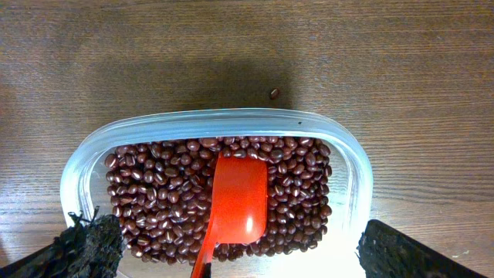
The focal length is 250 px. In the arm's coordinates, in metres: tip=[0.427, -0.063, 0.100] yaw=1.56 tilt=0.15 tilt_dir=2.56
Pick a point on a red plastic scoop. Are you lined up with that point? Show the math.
Red plastic scoop: pixel (239, 203)
Where the gripper would land: (238, 176)
Gap right in the image ≈ 0.001 m
Gap up in the image ≈ -0.014 m
Image right, in the arm's axes = (cos(yaw), sin(yaw)) = (cos(1.56), sin(1.56)) = (0.011, 1.000)
Image up, in the arm's axes = (-sin(yaw), cos(yaw)) = (-1.000, 0.011)
Move = gap right * image right + gap up * image up = 0.001 * (0.011, 1.000) + (-0.014) * (-1.000, 0.011) = (0.014, 0.001) m
Target = tip + move = (0.427, -0.063) + (0.014, 0.001) = (0.441, -0.062) m
Distance to move = sqrt(0.014^2 + 0.001^2) = 0.014 m
Lined up (within 0.02 m)? 0.014 < 0.02, so yes
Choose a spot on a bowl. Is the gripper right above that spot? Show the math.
Bowl: pixel (326, 261)
Where the gripper would land: (238, 176)
Gap right in the image ≈ 0.089 m
Gap up in the image ≈ -0.126 m
Image right, in the arm's axes = (cos(yaw), sin(yaw)) = (cos(1.56), sin(1.56)) = (0.011, 1.000)
Image up, in the arm's axes = (-sin(yaw), cos(yaw)) = (-1.000, 0.011)
Move = gap right * image right + gap up * image up = 0.089 * (0.011, 1.000) + (-0.126) * (-1.000, 0.011) = (0.127, 0.088) m
Target = tip + move = (0.427, -0.063) + (0.127, 0.088) = (0.554, 0.025) m
Distance to move = sqrt(0.127^2 + 0.088^2) = 0.155 m
Lined up (within 0.02 m)? 0.155 >= 0.02, so no
